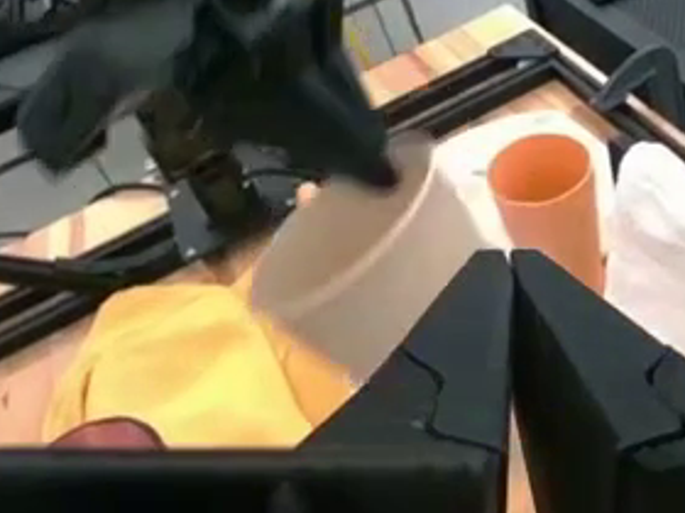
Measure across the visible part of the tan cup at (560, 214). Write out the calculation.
Physical size ≈ 6.6 cm
Edge pixels: (502, 220), (594, 211)
Apparent size = √((594 − 502)² + (220 − 211)²) = 92 px
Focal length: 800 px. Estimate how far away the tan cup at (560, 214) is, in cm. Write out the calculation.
Depth = focal length × physical size ÷ apparent size = 800 × 6.6 ÷ 92 = 57.4 cm
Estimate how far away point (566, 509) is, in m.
0.078
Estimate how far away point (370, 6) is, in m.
3.050
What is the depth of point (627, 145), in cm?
73.0
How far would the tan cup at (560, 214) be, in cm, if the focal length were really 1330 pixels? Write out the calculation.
Depth = focal length × physical size ÷ apparent size = 1330 × 6.6 ÷ 92 = 95.4 cm
